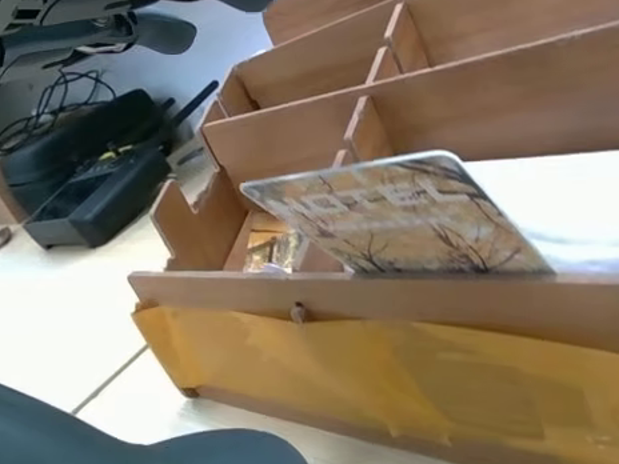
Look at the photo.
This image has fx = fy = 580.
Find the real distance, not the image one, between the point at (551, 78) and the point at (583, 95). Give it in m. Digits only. 0.010
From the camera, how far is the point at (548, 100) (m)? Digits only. 0.179
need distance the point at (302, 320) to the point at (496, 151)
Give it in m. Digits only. 0.087
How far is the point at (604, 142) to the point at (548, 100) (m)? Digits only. 0.020
